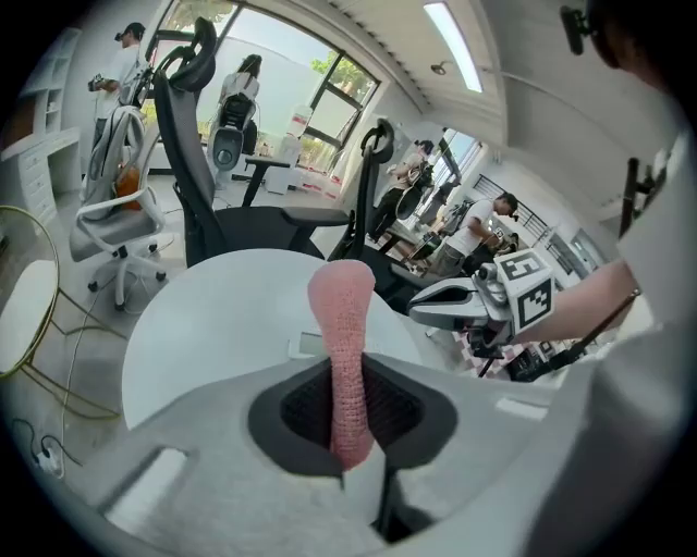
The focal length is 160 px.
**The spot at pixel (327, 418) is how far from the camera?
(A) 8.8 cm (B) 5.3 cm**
(A)

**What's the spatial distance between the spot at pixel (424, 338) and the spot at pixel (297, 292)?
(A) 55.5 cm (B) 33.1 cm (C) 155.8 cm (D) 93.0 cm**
(C)

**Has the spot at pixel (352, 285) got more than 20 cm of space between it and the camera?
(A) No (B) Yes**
(A)

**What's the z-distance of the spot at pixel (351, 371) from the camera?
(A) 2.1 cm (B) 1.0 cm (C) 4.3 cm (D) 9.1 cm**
(D)

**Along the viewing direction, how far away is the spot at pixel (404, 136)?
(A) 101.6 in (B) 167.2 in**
(A)

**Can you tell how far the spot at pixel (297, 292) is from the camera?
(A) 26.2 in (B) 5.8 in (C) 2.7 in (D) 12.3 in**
(D)

